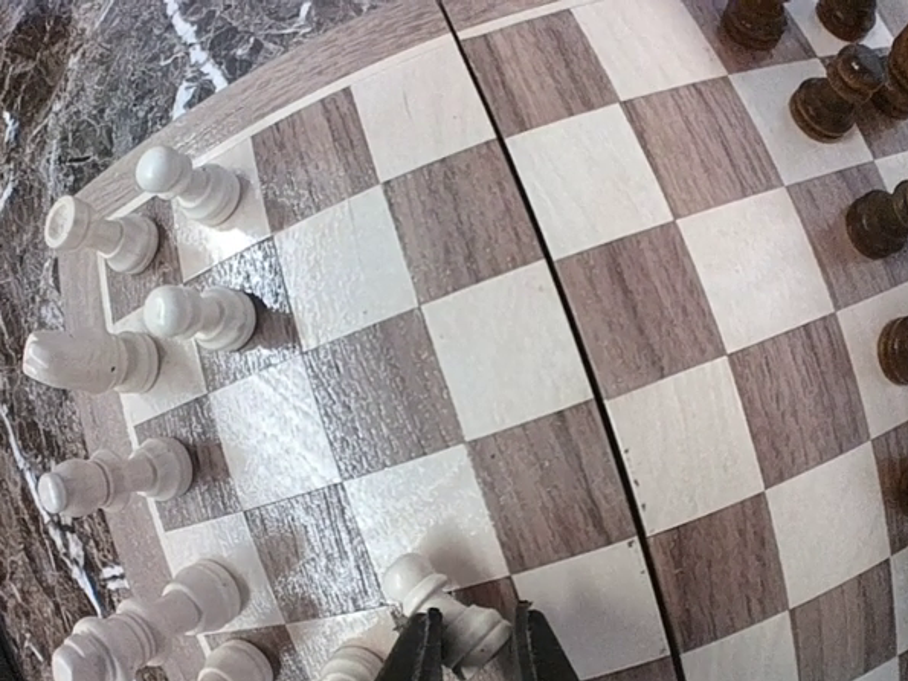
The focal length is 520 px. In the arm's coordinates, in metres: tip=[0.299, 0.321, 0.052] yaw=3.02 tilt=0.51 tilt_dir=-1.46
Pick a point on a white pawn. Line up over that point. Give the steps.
White pawn: pixel (476, 632)
Where the gripper would land: (476, 633)
Error right in the picture ≈ 0.001 m
Error up in the picture ≈ 0.003 m
Picture right, in the arm's axes = (cos(yaw), sin(yaw)) = (cos(3.02), sin(3.02)) = (-0.993, 0.121)
Picture up, in the arm's axes = (-sin(yaw), cos(yaw)) = (-0.121, -0.993)
Move = error right × picture right + error up × picture up = 0.001 × (-0.993, 0.121) + 0.003 × (-0.121, -0.993) = (-0.001, -0.003) m
Goal = tip + move = (0.299, 0.321) + (-0.001, -0.003) = (0.298, 0.318) m
Distance to move = √((-0.001)² + (-0.003)²) = 0.003 m
Lined up before the move (within 0.02 m)? 0.003 < 0.02, so yes
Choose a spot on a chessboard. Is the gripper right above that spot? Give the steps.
Chessboard: pixel (560, 359)
Where the gripper would land: (476, 633)
Error right in the picture ≈ 0.016 m
Error up in the picture ≈ 0.054 m
Picture right, in the arm's axes = (cos(yaw), sin(yaw)) = (cos(3.02), sin(3.02)) = (-0.993, 0.121)
Picture up, in the arm's axes = (-sin(yaw), cos(yaw)) = (-0.121, -0.993)
Move = error right × picture right + error up × picture up = 0.016 × (-0.993, 0.121) + 0.054 × (-0.121, -0.993) = (-0.022, -0.052) m
Goal = tip + move = (0.299, 0.321) + (-0.022, -0.052) = (0.277, 0.269) m
Distance to move = √((-0.022)² + (-0.052)²) = 0.056 m
Lined up (within 0.02 m)? 0.056 ≥ 0.02, so no
